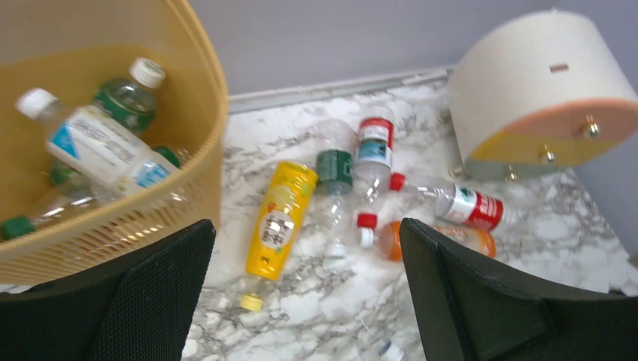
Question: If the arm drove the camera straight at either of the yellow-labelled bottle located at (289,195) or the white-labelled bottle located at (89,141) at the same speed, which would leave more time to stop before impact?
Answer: the yellow-labelled bottle

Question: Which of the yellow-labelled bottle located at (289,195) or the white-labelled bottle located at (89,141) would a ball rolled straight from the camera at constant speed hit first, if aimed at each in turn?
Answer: the white-labelled bottle

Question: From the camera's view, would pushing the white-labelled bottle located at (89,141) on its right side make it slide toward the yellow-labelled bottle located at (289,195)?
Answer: no

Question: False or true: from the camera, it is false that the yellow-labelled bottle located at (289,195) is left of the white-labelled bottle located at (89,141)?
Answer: true

